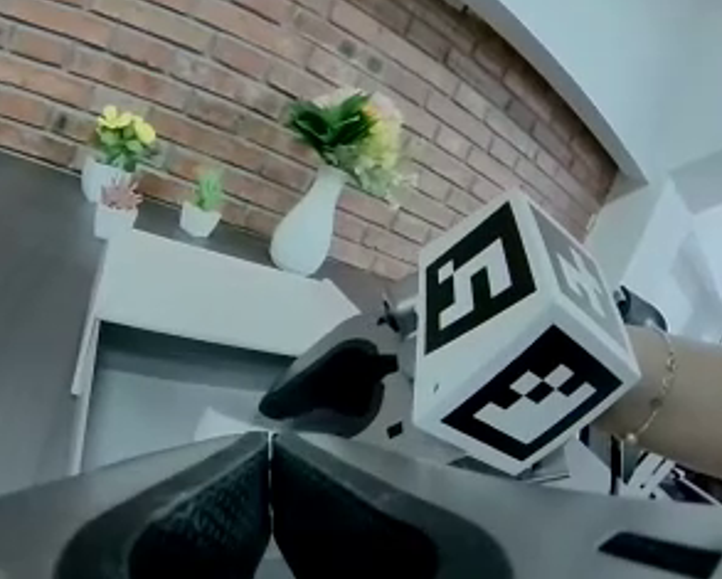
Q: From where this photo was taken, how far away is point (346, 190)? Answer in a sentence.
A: The camera sees point (346, 190) at a depth of 831 millimetres.
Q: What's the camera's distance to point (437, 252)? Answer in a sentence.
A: The range from the camera to point (437, 252) is 183 millimetres.
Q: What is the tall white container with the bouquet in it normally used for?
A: Holding flowers
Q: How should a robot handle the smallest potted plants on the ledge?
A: Grip each one gently by its pot and keep it upright, so the leaves aren't crushed.
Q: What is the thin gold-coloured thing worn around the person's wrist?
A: A bracelet
